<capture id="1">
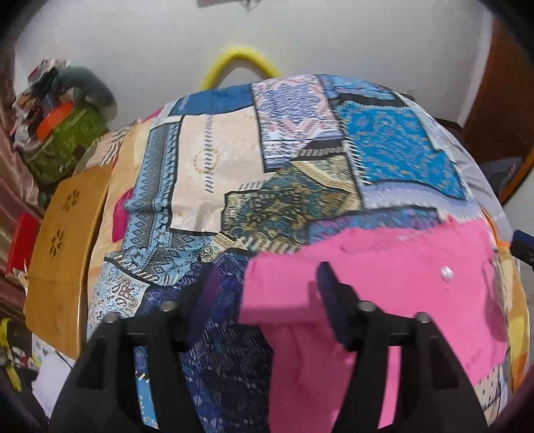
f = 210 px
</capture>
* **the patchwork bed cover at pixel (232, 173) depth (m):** 0.363
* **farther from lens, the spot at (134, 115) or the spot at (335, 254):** spot at (134, 115)
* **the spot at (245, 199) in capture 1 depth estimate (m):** 0.326
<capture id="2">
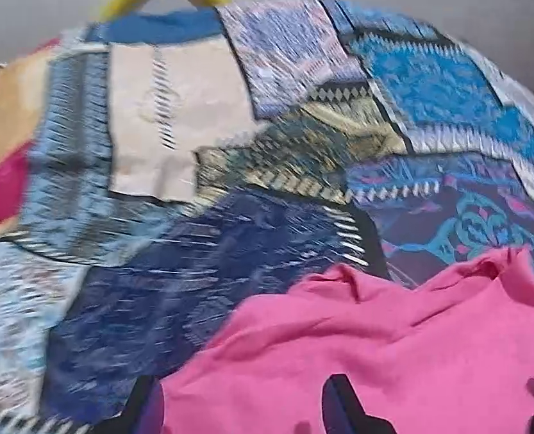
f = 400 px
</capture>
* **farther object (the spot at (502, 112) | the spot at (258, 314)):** spot at (502, 112)
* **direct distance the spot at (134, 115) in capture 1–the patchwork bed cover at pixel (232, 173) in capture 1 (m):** 1.247
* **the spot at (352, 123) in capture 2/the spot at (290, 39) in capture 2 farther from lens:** spot at (290, 39) in capture 2
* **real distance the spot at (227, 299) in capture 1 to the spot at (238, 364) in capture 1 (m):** 0.069
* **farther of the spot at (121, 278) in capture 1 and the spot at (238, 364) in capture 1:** spot at (121, 278) in capture 1
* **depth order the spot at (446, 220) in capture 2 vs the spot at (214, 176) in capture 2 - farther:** spot at (214, 176) in capture 2
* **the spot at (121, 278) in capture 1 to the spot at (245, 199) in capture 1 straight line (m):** 0.228
